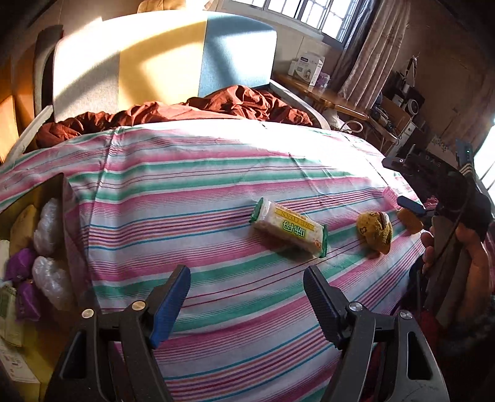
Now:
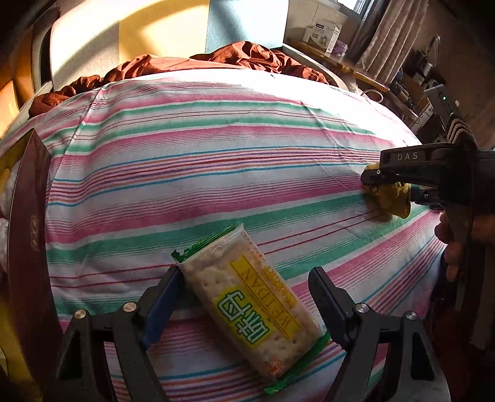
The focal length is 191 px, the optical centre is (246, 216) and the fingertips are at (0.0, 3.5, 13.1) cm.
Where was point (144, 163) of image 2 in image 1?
[175, 218]
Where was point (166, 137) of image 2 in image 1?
[188, 195]
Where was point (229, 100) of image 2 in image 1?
[232, 157]
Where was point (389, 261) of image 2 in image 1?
[359, 282]
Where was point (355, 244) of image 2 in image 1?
[331, 272]
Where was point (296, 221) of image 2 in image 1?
[289, 260]
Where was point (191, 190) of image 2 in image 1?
[215, 242]
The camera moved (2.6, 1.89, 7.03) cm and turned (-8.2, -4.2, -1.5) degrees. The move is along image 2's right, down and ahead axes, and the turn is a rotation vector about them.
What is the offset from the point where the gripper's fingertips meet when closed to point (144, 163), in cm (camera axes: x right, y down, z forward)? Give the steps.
Same point in image 1: (175, 218)
Lens distortion: too large to triangulate
Depth by eye ≈ 15.7 cm
Right of the camera ≈ -9.7 cm
Down from the camera ≈ -5.0 cm
Offset = (right, down, depth) − fingertips = (-9.7, -5.0, 15.7) − (0.0, 3.5, 13.1) = (-9.7, -8.5, 2.6) cm
Between the fingers? no
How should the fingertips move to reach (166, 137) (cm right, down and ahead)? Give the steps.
Same point in image 1: (188, 195)
Lens distortion: too large to triangulate
Depth by eye ≈ 17.8 cm
Right of the camera ≈ -8.5 cm
Down from the camera ≈ -8.5 cm
Offset = (right, down, depth) − fingertips = (-8.5, -8.5, 17.8) − (0.0, 3.5, 13.1) = (-8.5, -12.0, 4.7) cm
Between the fingers? no
